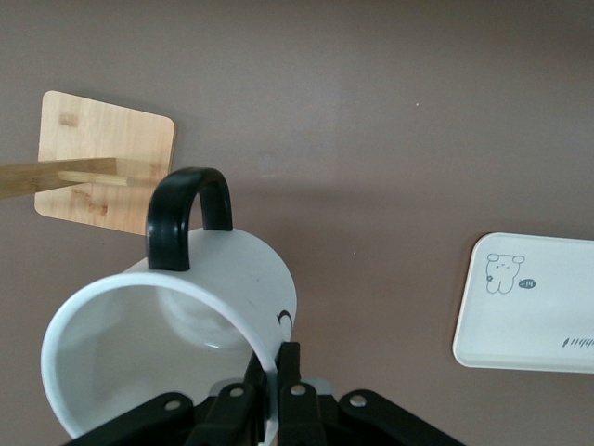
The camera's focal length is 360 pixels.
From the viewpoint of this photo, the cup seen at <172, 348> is 196 mm away.
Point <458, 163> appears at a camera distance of 501 mm.
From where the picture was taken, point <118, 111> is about 449 mm away.
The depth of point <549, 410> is 604 mm.
